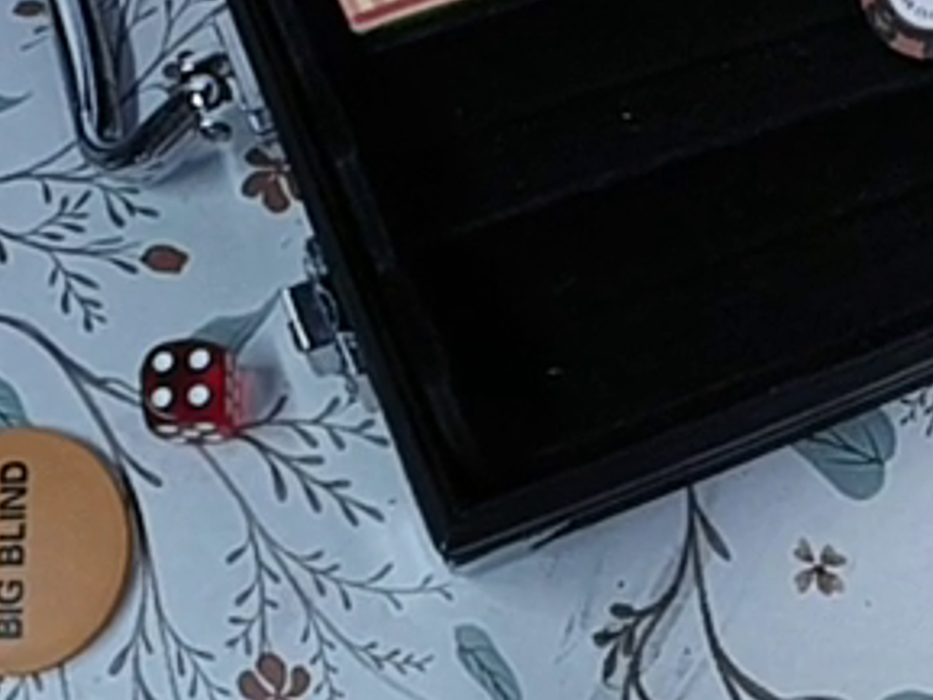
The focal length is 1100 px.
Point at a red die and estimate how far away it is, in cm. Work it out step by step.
Pixel: (192, 385)
Endpoints: (192, 340), (192, 440)
Span in the image = 440 - 340 = 100 px
Physical span ~ 1.8 cm
Distance from the camera = focal length * physical span / span in the image = 1100 * 1.8 / 100 = 19.8 cm
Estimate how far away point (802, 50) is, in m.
0.22
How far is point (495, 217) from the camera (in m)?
0.19
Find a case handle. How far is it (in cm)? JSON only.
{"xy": [121, 143], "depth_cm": 21.1}
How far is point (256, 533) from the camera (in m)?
0.20
